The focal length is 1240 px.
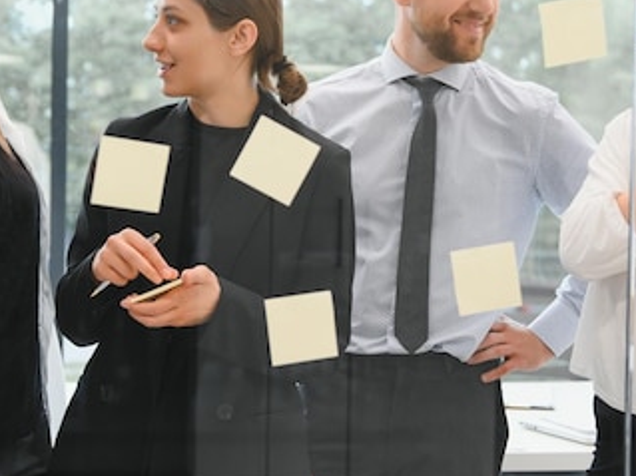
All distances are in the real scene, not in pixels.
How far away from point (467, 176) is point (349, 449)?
52 centimetres

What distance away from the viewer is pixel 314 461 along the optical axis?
2.17 meters

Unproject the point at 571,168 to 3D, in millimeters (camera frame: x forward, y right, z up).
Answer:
(2215, 452, 125)

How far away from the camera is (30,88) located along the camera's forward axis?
2.11 metres

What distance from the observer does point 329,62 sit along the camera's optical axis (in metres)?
2.13

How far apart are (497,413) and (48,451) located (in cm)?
79

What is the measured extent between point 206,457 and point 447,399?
435 mm

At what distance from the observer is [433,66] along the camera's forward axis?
216cm

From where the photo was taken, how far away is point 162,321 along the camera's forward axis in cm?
206

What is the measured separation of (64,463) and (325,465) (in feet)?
1.47

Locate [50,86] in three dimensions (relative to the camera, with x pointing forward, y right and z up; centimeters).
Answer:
(212, -46, 26)

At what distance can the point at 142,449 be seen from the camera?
83.3 inches

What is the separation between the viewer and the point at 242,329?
210cm

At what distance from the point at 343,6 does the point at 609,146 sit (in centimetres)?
54

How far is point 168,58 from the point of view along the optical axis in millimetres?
2075

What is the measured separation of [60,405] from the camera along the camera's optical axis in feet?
6.72

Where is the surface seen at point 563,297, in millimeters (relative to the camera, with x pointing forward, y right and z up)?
(2241, 442, -108)

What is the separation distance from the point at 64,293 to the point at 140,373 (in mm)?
184
